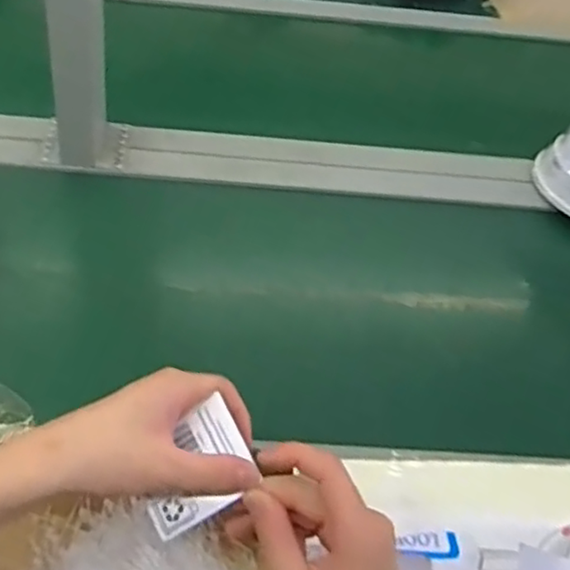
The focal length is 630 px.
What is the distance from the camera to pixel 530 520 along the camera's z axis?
566 mm

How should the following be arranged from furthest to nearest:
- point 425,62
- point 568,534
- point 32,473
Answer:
point 425,62, point 568,534, point 32,473

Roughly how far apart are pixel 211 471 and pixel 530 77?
37.79 inches

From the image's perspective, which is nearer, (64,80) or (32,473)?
(32,473)

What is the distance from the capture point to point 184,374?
1.345 feet

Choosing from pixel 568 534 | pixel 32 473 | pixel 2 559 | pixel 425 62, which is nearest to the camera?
pixel 32 473

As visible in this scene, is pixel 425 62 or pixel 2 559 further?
pixel 425 62

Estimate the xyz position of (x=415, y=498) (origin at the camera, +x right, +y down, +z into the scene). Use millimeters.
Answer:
(100, 167, 565)

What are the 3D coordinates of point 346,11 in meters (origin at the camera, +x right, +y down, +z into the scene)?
(0.100, -0.459, 1.015)

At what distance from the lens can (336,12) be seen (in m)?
1.017

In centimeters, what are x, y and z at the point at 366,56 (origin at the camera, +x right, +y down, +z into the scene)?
(15.0, -43.7, 116.6)

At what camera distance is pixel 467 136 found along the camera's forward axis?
3.920ft

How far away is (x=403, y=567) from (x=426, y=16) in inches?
35.03

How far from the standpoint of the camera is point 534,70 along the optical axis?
3.556ft

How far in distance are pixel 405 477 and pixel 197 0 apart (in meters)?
0.769

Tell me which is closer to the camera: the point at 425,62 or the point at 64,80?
the point at 64,80

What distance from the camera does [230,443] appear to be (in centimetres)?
41.8

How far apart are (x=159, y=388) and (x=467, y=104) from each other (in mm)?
954

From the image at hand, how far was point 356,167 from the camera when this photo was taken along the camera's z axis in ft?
2.494

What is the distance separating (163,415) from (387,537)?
14.0 cm

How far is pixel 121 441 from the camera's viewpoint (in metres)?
0.372

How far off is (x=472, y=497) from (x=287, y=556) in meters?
0.242

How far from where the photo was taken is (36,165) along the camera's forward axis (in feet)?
2.249
